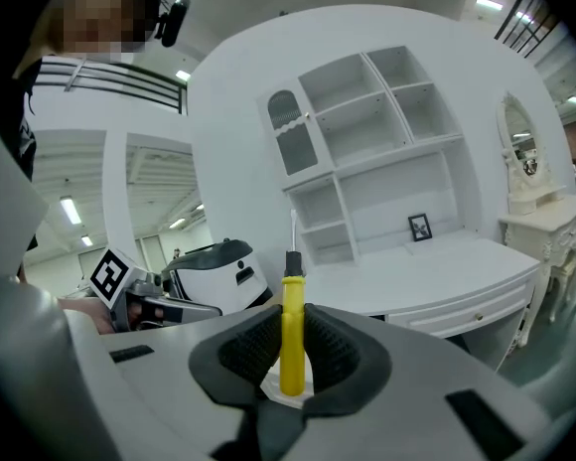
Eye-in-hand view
### State how much farther from the camera point (371, 178) is than the screwdriver at (292, 332). Answer in metres.
0.730 meters.

### Point (254, 205) closer than point (382, 279)? Yes or no?
No.

### How far back from the lens is point (217, 240) (metres)?
1.561 meters.

### Does point (231, 326) fall at a range of less than 0.03 meters from the camera? Yes or no?
No.

